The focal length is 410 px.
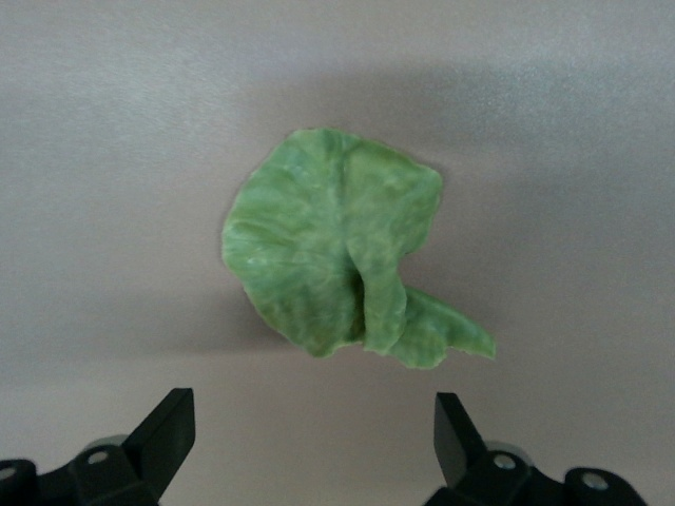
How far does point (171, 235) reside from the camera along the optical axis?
0.20 metres

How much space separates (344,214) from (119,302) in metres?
0.12

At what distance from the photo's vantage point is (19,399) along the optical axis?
0.22 m

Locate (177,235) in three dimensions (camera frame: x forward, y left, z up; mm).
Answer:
(195, 78, 11)

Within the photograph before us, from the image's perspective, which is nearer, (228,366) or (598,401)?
(228,366)

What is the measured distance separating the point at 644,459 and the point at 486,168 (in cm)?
22.9

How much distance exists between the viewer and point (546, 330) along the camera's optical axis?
0.23 m

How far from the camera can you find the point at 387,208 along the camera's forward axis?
0.18m

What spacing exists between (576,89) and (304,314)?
0.538 ft

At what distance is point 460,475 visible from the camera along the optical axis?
0.12 meters

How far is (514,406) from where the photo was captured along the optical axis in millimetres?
244

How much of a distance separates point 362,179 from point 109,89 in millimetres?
114

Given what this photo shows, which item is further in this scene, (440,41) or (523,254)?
(523,254)

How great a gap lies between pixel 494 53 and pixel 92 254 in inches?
8.11

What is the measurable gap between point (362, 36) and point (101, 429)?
0.813ft

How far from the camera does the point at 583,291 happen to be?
0.22 meters

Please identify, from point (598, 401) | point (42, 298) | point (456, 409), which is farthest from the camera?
point (598, 401)

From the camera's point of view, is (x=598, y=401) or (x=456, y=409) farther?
(x=598, y=401)

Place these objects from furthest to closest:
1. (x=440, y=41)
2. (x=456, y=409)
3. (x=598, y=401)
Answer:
(x=598, y=401) > (x=440, y=41) > (x=456, y=409)

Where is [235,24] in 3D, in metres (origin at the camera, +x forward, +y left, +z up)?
(0.165, 0.043, 0.095)

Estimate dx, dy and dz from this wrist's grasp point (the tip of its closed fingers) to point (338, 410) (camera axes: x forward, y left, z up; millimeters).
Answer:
(73, -9, -27)

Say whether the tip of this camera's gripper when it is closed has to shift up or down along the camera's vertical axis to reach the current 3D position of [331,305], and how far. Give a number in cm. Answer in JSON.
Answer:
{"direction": "up", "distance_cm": 3.9}

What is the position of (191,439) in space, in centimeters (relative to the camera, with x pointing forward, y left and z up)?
(15.0, 5.5, -6.7)

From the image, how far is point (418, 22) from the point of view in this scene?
0.17m

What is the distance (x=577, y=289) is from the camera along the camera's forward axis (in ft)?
0.72

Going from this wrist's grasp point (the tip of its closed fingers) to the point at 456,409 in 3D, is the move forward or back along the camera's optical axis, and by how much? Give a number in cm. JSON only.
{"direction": "back", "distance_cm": 3.2}

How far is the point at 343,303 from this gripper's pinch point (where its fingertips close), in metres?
0.06
